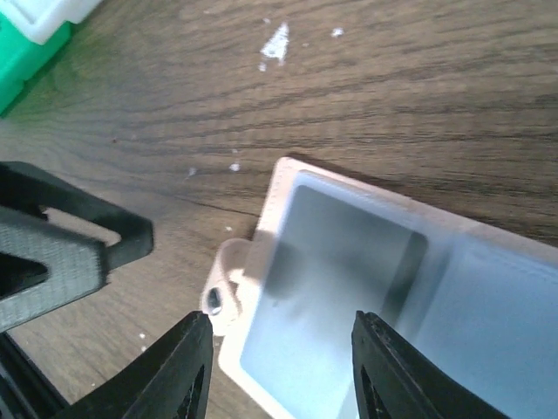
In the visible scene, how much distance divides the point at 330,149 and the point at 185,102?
0.101m

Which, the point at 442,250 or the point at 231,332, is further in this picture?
the point at 231,332

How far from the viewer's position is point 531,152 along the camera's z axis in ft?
0.311

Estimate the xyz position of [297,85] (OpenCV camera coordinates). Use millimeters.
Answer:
(9, -53, 145)

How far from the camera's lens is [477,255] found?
9.5 cm

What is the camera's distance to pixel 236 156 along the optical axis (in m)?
0.166

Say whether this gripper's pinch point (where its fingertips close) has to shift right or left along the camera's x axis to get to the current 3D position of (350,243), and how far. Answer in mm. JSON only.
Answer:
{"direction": "right", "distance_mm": 24}

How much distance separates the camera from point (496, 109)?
0.100 m

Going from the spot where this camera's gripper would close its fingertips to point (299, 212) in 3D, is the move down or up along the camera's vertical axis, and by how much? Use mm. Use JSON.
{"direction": "up", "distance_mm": 33}

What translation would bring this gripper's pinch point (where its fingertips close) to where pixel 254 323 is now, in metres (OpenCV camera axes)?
(-0.012, 0.015, 0.052)

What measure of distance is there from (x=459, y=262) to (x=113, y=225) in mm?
134

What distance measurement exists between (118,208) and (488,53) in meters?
0.149

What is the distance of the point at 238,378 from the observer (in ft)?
0.503

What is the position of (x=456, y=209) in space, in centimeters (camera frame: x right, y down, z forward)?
(5.6, 0.0, 10.6)

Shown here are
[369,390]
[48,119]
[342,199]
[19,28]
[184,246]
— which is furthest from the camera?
[48,119]

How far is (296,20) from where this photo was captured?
5.78 inches

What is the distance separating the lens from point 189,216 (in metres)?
0.186

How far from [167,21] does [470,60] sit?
17.7 cm

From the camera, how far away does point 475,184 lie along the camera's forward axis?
10.3 cm

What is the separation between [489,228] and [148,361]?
9.6cm

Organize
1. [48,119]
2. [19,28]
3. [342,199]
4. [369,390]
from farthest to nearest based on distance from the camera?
[48,119] > [19,28] > [342,199] > [369,390]

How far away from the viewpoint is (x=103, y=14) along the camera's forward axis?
260mm

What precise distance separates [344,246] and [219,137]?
90 mm

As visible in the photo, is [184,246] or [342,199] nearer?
[342,199]

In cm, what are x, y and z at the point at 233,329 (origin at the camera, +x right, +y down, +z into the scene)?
(-2.0, 5.5, 15.5)

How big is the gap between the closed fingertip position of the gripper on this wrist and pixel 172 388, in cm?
3.5

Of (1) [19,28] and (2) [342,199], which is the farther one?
(1) [19,28]
